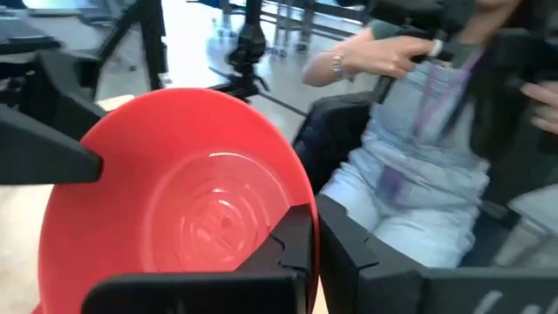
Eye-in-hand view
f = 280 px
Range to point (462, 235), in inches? 25.2 inches.
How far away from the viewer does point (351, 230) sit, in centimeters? 7.7 centimeters.
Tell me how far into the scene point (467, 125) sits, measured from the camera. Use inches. 21.9 inches.
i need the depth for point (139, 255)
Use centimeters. 13.9 centimeters.
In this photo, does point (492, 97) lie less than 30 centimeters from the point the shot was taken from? No.
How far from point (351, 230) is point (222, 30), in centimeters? 444.2 centimeters.
